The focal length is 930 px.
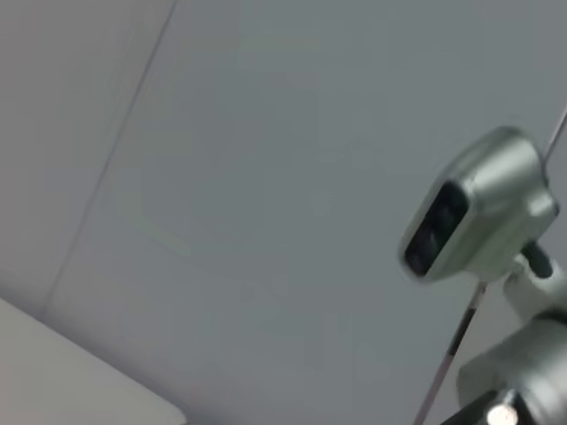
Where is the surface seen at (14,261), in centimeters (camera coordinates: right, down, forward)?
(-26.5, 4.8, 91.8)

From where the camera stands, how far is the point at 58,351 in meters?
0.839

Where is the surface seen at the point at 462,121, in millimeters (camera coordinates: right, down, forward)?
(149, -76, 773)

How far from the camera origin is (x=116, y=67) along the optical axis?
89.0 cm

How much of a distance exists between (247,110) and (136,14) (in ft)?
0.497

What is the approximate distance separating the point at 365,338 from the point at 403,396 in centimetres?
5.7

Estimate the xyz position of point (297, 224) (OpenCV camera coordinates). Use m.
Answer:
(0.013, 0.011, 0.819)

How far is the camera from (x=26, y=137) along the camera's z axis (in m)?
0.921

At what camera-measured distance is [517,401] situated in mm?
419

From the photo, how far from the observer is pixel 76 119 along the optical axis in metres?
0.902

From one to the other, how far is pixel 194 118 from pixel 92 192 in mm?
127

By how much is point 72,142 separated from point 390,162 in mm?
318

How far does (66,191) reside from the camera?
0.903m

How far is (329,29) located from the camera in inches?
32.22

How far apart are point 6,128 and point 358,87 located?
36.4 centimetres

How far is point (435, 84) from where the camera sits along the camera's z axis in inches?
30.85

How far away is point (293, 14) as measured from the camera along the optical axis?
2.725 feet

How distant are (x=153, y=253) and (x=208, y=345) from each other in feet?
0.331
